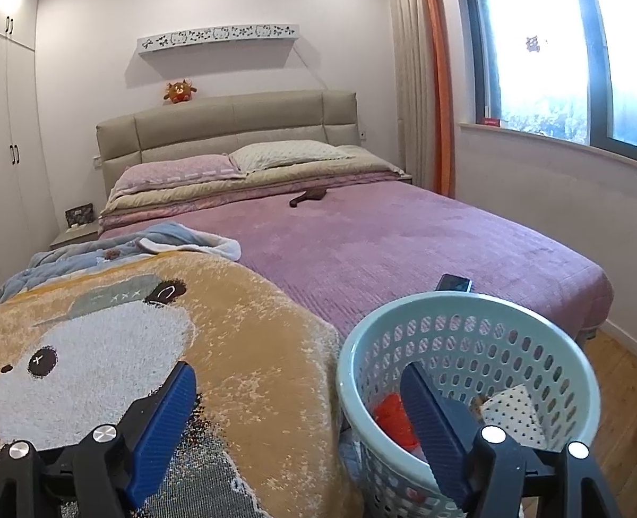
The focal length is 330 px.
The surface at x=378, y=218 and the red scrap @ x=389, y=414: distance? Tell me briefly. Answer: Roughly 95.6 cm in a straight line.
Point to a mint basket, then give the depth in cm. Answer: x=466, y=313, 37.1 cm
At what distance from the camera does the surface at x=408, y=260 appear? Answer in a sentence. Answer: The surface at x=408, y=260 sits about 87.4 cm away.
60 cm: is the surface at x=60, y=312 farther than that from the camera? Return a boolean. Answer: False
